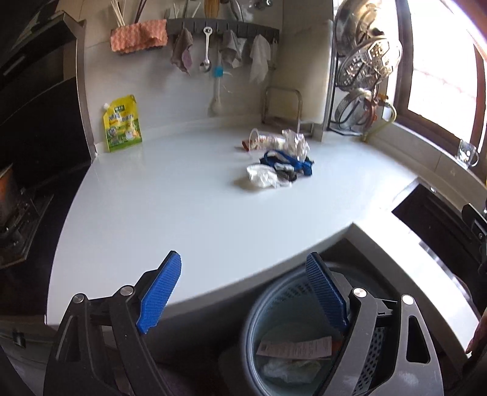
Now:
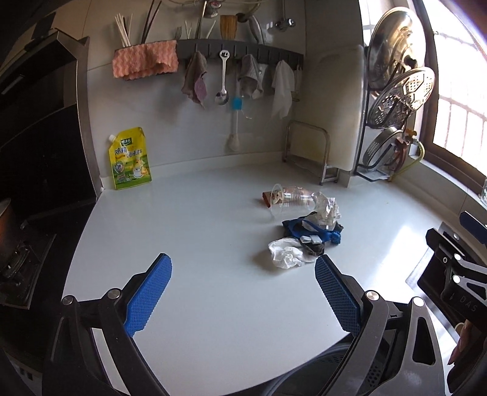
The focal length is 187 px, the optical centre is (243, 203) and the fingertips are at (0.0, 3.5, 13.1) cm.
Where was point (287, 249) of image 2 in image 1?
[263, 171]
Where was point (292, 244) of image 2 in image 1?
[267, 169]
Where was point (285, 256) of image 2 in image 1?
[261, 176]
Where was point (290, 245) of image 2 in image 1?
[265, 170]
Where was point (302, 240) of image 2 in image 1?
[276, 167]
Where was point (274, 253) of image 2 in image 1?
[252, 174]
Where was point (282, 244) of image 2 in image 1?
[258, 169]
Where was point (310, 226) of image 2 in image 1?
[282, 156]
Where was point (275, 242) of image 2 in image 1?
[252, 167]
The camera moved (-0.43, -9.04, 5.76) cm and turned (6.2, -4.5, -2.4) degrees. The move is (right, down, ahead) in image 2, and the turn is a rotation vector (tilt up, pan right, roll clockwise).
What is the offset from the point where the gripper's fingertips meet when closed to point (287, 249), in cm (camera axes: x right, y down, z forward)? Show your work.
Same point in image 1: (263, 171)
Lens distortion: small
Corrected for the turn = (263, 171) rotated by (-6.2, 4.5, 2.4) degrees = (279, 192)
Disparity in y = 192 - 249 = -57 px
Pixels from centre = 192 - 203 = -11 px
Depth = (focal length · move down - pixels from centre · move ahead) / disparity = (187 · (-9.04) - (-11) · 5.76) / (-57) = (-1690.48 - (-63.36)) / (-57) = -1627.12 / (-57) = 28.5 cm
Right of the camera ≈ 7.1 cm
Down from the camera ≈ 7.2 cm
From the fingertips = (right, down, depth) - fingertips = (7.1, 7.2, 28.5) - (0.0, 3.5, 13.1) = (7.1, 3.7, 15.4) cm
Would the fingertips close on that exact spot? no
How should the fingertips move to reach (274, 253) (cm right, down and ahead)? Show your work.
Same point in image 1: (252, 174)
Lens distortion: small
Corrected for the turn = (252, 174) rotated by (-6.2, 4.5, 2.4) degrees = (267, 195)
Disparity in y = 195 - 253 = -58 px
Pixels from centre = 195 - 203 = -8 px
Depth = (focal length · move down - pixels from centre · move ahead) / disparity = (187 · (-9.04) - (-8) · 5.76) / (-58) = (-1690.48 - (-46.08)) / (-58) = -1644.4 / (-58) = 28.4 cm
Right of the camera ≈ 4.9 cm
Down from the camera ≈ 7.7 cm
From the fingertips = (right, down, depth) - fingertips = (4.9, 7.7, 28.4) - (0.0, 3.5, 13.1) = (4.9, 4.2, 15.3) cm
Would the fingertips close on that exact spot? no
